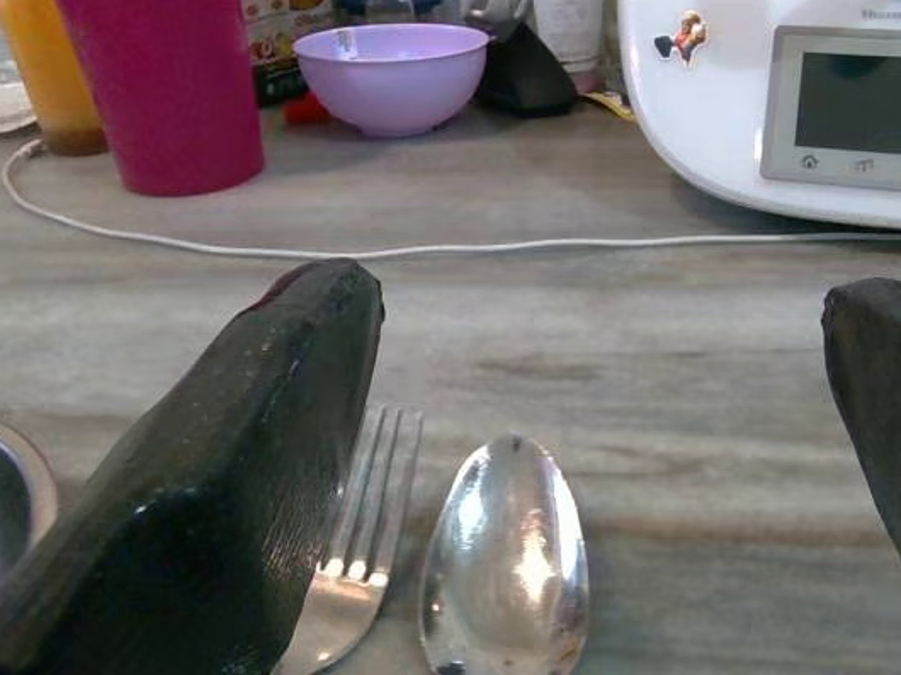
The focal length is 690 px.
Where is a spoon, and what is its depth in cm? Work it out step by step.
Position in the image: (502, 556)
Opposite edges: (425, 554), (585, 554)
Apparent size = 585 - 425 = 160 px
Physical size ≈ 4.0 cm
Depth = focal length · physical size / apparent size = 690 · 4.0 / 160 = 17.2 cm
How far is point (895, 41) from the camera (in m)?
0.35
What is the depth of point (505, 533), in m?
0.17
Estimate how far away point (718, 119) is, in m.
0.35
